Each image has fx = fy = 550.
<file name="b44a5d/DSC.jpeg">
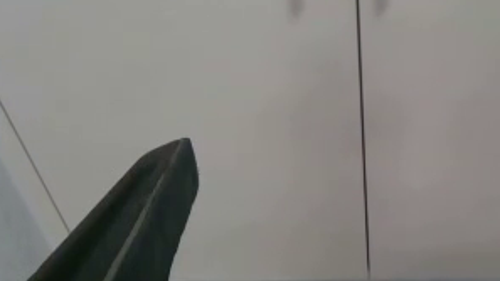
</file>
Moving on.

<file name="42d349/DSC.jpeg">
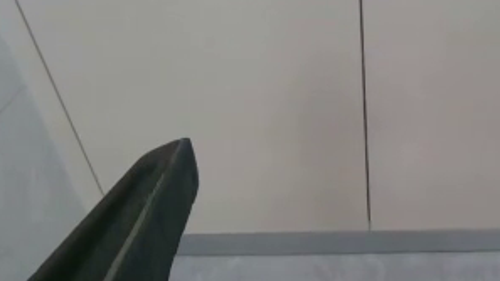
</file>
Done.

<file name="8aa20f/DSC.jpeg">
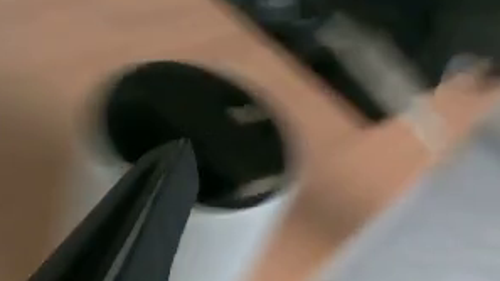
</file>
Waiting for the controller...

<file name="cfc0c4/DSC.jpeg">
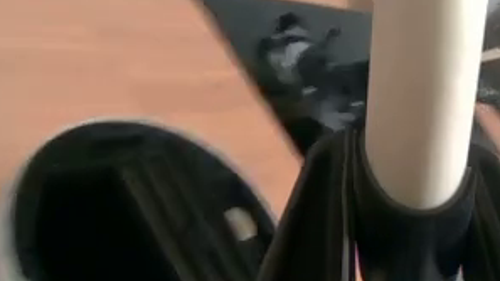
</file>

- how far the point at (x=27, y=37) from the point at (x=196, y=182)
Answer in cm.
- 34.0 cm
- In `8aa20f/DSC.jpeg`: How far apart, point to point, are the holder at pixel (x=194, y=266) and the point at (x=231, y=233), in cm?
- 4.3 cm
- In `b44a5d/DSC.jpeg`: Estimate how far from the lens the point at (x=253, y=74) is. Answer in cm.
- 60.3 cm
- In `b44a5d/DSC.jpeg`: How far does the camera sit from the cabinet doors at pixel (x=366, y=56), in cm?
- 56.7 cm
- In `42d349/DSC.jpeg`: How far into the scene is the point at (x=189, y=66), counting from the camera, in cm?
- 73.1 cm
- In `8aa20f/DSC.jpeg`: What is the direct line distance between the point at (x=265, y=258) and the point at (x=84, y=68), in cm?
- 30.5 cm
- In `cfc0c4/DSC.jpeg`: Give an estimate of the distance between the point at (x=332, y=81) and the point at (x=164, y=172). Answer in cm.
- 64.6 cm
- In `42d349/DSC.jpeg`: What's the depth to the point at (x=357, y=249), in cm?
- 97.0 cm
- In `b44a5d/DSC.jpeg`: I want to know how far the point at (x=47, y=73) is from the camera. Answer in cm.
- 63.7 cm
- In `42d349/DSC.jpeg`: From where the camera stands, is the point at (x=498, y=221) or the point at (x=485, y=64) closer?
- the point at (x=485, y=64)
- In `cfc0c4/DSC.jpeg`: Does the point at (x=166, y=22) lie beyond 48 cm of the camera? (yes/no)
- yes
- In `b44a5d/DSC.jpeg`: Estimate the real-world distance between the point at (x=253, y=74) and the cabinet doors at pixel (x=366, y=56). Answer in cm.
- 12.2 cm
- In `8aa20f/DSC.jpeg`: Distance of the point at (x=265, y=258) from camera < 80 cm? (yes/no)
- yes
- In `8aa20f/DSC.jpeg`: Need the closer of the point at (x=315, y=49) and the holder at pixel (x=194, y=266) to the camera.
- the holder at pixel (x=194, y=266)
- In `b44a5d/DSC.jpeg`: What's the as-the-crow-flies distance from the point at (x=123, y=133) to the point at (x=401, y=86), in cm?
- 32.4 cm
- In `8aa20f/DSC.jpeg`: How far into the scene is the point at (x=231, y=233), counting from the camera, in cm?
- 36.9 cm
